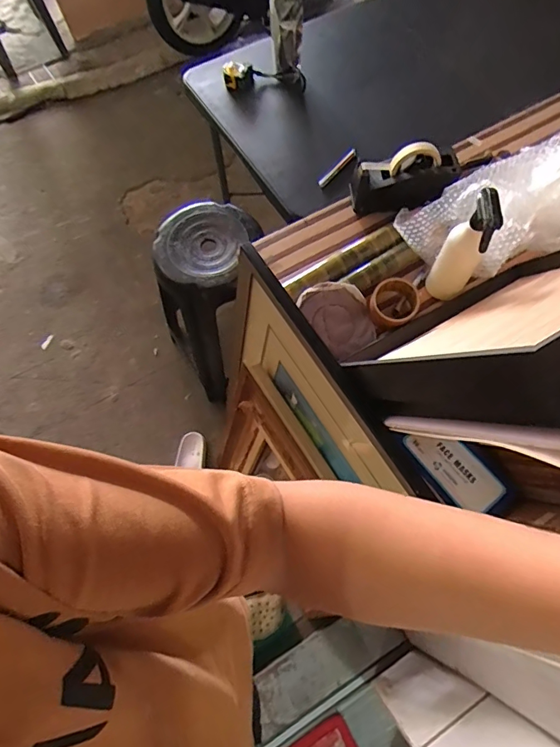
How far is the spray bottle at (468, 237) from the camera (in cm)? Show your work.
Opposite edges: (496, 190), (432, 297)
Real size ≈ 20.9 cm
Size in pixels = √((496 - 432)² + (297 - 190)²) = 125 px
Focal length ≈ 450 px
Distance from the camera = focal length · real size / size in pixels = 450 · 20.9 / 125 = 75.2 cm
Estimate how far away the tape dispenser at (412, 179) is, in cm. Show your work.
Opposite edges: (350, 198), (457, 159)
Real size ≈ 22.7 cm
Size in pixels = √((457 - 350)² + (198 - 159)²) = 114 px
Distance from the camera = focal length · real size / size in pixels = 450 · 22.7 / 114 = 89.6 cm
